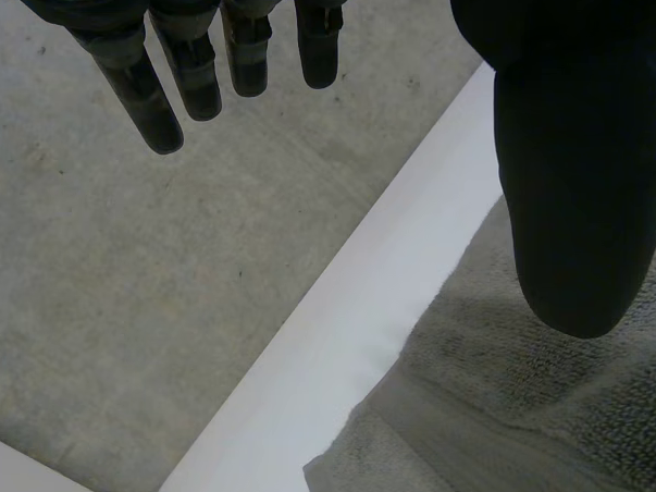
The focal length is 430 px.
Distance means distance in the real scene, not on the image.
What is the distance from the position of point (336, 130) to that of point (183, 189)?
252 mm

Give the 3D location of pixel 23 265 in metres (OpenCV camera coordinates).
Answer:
(-0.402, 0.025, 0.564)

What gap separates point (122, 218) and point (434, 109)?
0.521 m

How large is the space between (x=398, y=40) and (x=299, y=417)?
602 millimetres

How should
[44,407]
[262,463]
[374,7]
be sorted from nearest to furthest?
[262,463] < [44,407] < [374,7]

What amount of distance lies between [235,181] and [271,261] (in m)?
0.132

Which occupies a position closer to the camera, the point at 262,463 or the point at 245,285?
the point at 262,463

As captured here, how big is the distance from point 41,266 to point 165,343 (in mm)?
192

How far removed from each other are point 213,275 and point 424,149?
37.8cm

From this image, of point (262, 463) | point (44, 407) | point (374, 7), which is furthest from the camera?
point (374, 7)

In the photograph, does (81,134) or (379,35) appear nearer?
(81,134)

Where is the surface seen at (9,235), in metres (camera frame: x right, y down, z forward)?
(-0.417, -0.014, 0.559)

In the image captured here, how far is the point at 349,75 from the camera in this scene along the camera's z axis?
682 millimetres

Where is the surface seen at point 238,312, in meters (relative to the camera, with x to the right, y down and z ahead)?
(-0.133, 0.100, 0.641)

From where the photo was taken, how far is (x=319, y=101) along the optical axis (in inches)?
26.37

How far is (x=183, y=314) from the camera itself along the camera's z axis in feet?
2.032

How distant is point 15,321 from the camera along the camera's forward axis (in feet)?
1.847

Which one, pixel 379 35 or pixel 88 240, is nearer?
pixel 88 240

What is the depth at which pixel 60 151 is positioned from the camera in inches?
22.58

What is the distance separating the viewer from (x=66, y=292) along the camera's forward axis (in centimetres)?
57.8

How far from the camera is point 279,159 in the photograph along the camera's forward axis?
2.147 ft

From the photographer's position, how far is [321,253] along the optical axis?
0.675m

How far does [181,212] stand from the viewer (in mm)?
617
